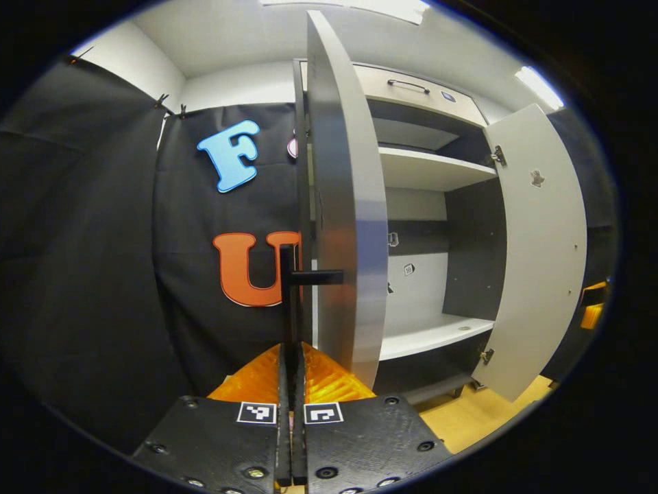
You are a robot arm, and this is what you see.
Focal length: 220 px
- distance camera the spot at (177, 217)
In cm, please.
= 36
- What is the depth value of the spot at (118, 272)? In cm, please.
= 25
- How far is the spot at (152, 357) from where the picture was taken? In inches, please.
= 11
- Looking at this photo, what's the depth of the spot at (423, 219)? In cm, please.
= 33
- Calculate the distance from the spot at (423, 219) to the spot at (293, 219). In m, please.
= 0.24
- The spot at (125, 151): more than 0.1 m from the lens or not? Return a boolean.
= true
